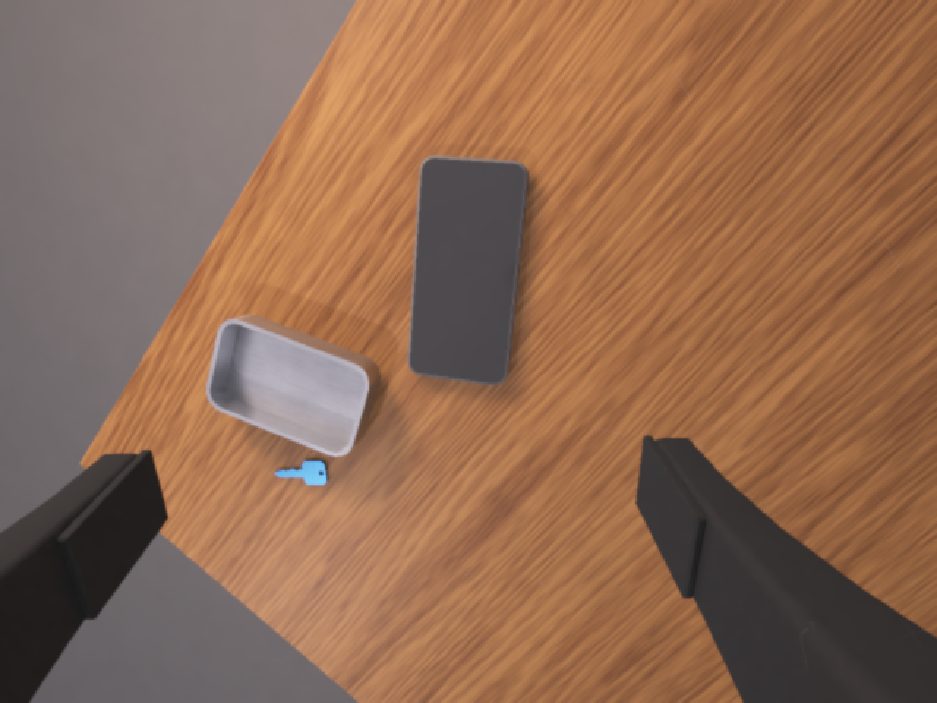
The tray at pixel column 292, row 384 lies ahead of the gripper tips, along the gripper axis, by 29.8 cm.
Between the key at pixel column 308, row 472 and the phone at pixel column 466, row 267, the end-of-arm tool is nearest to the phone.
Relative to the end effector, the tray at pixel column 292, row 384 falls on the left.
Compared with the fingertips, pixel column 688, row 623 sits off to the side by 17.7 cm to the right.
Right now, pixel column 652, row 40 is 33.0 cm from the gripper tips.
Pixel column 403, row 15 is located 34.6 cm from the end effector's fingertips.
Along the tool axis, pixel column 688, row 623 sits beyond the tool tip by 20.7 cm.
